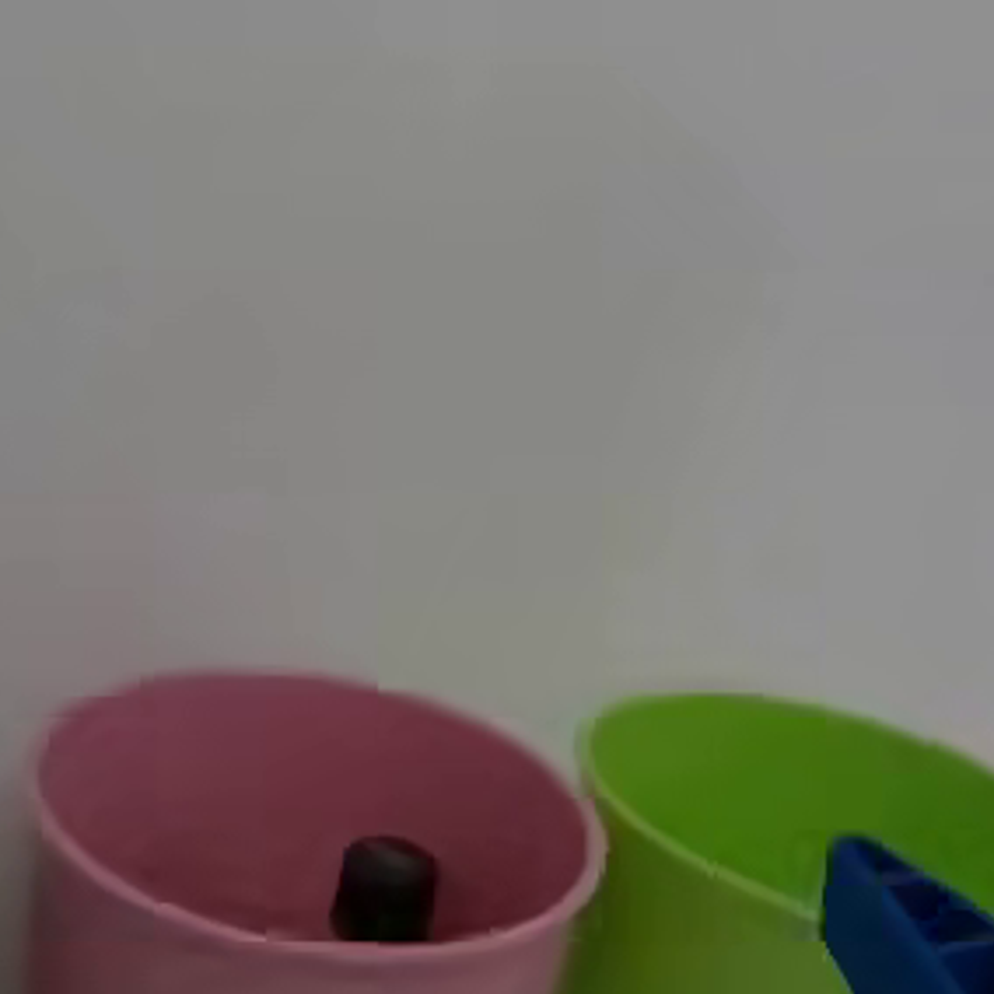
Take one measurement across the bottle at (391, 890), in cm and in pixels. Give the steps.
Actual size ≈ 3.1 cm
Opposite edges: (336, 886), (434, 894)
Size in the image = sqrt((434 - 336)^2 + (894 - 886)^2) = 98 px
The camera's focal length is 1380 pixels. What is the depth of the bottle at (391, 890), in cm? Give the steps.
Depth = focal length * actual size / size in the image = 1380 * 3.1 / 98 = 43.7 cm
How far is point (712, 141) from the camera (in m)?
0.568
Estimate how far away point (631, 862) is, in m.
0.398
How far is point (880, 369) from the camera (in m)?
0.671
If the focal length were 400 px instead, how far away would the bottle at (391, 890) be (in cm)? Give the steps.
Depth = focal length * actual size / size in the image = 400 * 3.1 / 98 = 12.7 cm
